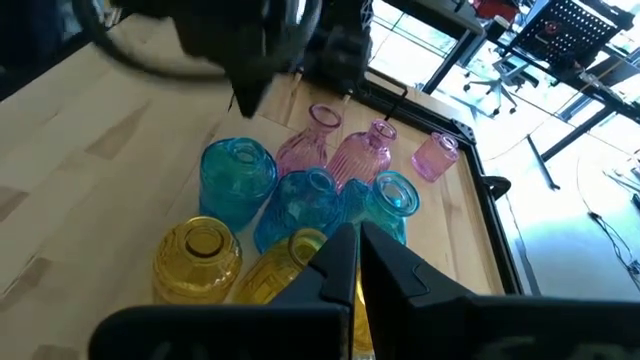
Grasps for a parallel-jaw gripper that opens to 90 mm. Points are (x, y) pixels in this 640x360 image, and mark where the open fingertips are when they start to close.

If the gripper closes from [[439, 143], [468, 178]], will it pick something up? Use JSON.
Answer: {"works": false, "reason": "slips"}

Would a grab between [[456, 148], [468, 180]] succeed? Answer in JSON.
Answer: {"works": false, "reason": "misses"}

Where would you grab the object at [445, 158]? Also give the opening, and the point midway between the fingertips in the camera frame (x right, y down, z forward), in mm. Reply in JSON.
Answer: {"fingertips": [[420, 139], [454, 169]], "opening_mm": 84, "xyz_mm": [208, -50, 610]}

